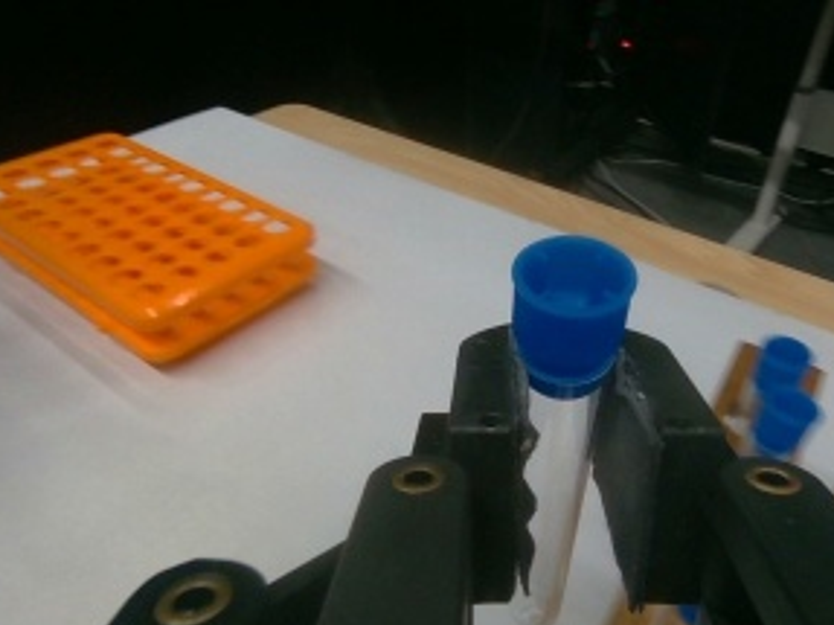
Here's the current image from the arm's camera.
Of the two, the orange rack at (155, 248) and the blue stopper at (576, 274), the farther is the orange rack.
The span of the blue stopper at (576, 274) from edge to edge is fifteen millimetres.
